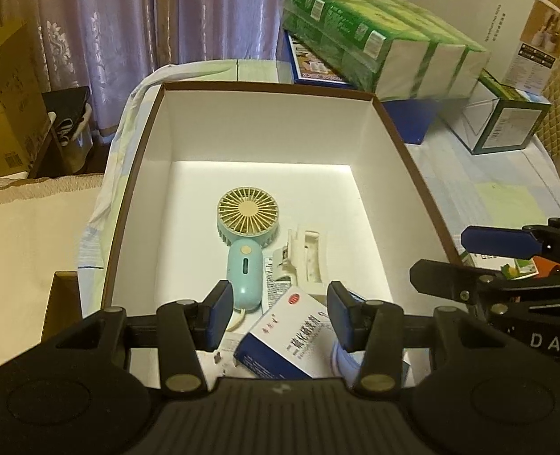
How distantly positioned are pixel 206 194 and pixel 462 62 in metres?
0.410

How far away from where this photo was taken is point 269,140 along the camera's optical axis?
1.297 feet

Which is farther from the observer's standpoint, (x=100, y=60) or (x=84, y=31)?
(x=100, y=60)

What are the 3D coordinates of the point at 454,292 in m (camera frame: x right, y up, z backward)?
(0.087, -0.034, -0.149)

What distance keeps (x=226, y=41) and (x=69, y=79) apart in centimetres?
78.5

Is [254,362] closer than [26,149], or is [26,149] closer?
[254,362]

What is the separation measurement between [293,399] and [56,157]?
1.362m

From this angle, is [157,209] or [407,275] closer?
[407,275]

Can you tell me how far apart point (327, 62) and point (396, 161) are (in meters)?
0.230

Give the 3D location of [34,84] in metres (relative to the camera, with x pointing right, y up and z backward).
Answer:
(-0.789, 0.441, -0.769)

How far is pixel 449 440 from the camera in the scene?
0.140 feet

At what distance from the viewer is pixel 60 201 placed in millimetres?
673

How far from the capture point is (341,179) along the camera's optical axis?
1.396ft

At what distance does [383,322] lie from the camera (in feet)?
0.292

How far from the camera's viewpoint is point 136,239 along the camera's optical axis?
0.801 feet

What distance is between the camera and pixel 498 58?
433 millimetres

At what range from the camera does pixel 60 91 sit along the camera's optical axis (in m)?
1.205
